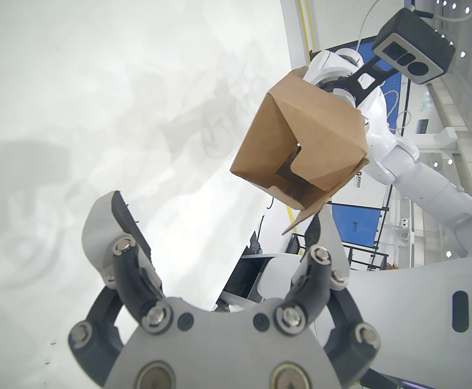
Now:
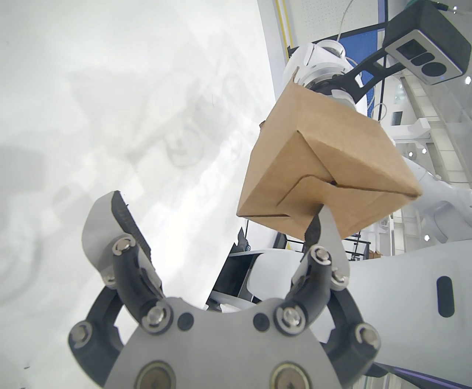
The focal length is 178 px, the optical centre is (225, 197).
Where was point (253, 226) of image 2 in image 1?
[266, 230]
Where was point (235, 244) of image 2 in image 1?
[247, 246]
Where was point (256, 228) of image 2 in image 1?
[268, 232]
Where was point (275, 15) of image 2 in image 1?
[298, 19]
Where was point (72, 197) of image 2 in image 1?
[100, 187]
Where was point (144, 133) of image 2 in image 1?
[168, 130]
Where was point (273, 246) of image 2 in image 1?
[286, 251]
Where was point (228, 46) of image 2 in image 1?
[251, 49]
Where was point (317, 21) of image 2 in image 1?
[341, 25]
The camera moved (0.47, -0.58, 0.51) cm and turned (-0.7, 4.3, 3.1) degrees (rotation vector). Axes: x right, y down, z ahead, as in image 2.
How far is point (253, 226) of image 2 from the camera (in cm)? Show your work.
Match in image 1: (266, 230)
Lens distortion: small
With the camera's turn undone = (266, 230) rotated by (0.7, -4.3, -3.1) degrees = (254, 225)
Disparity in x = 254 − 253 = 1 px, too small to triangulate
Depth by eye ≈ 192.3 cm
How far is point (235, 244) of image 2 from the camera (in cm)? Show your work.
Match in image 1: (247, 246)
Lens distortion: small
With the camera's turn undone = (247, 246) rotated by (0.7, -4.3, -3.1) degrees = (236, 242)
Disparity in y = 242 − 244 = -2 px, too small to triangulate
Depth by eye ≈ 91.3 cm
